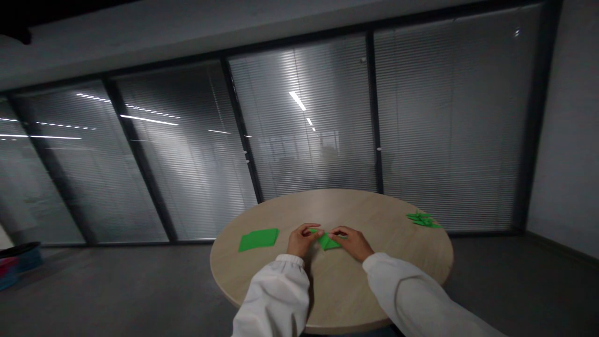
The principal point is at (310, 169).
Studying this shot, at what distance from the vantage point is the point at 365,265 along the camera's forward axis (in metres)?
0.334

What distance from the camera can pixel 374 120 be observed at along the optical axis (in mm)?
1151

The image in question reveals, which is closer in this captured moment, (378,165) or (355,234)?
(355,234)

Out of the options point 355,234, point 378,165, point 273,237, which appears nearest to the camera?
point 355,234

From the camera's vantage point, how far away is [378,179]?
4.198ft

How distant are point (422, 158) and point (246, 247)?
1.404 m

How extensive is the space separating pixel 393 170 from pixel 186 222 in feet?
8.282

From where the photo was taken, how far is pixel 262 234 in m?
0.561

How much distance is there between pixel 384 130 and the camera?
1.204 m

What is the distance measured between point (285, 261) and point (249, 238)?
272 millimetres

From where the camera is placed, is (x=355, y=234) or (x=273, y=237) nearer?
(x=355, y=234)

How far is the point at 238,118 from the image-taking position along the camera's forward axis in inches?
48.61

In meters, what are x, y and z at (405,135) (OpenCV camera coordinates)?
(0.756, -0.355, 1.185)

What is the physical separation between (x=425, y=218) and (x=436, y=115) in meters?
1.124

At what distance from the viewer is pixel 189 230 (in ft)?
6.398

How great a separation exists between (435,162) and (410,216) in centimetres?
93.7

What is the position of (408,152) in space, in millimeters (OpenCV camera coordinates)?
(801, -178, 1212)

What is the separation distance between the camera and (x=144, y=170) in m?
1.504

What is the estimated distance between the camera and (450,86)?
3.502ft

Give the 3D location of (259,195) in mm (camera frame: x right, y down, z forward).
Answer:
(-486, 334, 1422)

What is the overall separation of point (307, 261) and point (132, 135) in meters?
2.048

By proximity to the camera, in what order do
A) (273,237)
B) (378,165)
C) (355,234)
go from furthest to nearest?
(378,165) → (273,237) → (355,234)

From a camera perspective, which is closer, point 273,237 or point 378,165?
point 273,237
